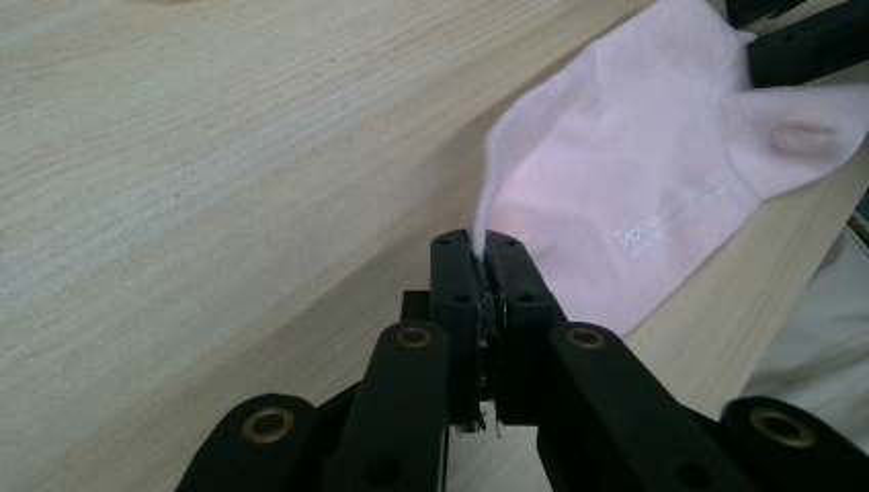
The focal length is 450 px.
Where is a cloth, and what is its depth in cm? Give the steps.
Pixel: (640, 150)
Edges: (581, 53), (726, 236)
Size in the image = sqrt((726 - 581)^2 + (236 - 53)^2) = 233 px
Physical size ≈ 7.9 cm
Distance = focal length * physical size / size in the image = 450 * 7.9 / 233 = 15.3 cm
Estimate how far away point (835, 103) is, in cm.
15.8
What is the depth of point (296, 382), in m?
0.100
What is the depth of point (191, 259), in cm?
10.0
